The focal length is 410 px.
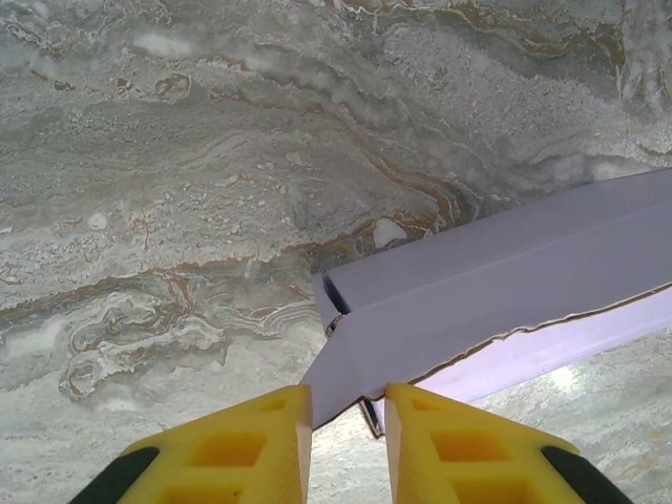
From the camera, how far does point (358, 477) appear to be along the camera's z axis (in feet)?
0.904

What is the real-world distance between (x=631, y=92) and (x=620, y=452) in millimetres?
255

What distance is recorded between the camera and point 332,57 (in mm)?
259

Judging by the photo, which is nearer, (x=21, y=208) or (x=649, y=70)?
(x=21, y=208)

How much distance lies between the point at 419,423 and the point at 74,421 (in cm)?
26.9

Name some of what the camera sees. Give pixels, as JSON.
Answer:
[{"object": "lavender paper box", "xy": [495, 289]}]

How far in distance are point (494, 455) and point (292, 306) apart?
0.207m

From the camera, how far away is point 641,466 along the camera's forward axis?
11.69 inches

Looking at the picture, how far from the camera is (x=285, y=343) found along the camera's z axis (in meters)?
0.266

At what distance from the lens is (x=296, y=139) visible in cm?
25.9

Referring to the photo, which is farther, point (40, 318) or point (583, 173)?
point (583, 173)

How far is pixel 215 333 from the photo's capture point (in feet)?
0.856

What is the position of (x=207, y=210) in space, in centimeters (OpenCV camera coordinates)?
(-8.3, -2.6, 25.6)

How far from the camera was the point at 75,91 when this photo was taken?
24.4cm

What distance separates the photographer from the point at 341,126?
10.31 inches

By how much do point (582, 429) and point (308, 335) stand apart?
20.8cm

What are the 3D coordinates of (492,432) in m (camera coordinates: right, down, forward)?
(0.025, 0.030, 0.068)

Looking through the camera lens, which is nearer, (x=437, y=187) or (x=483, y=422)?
(x=483, y=422)
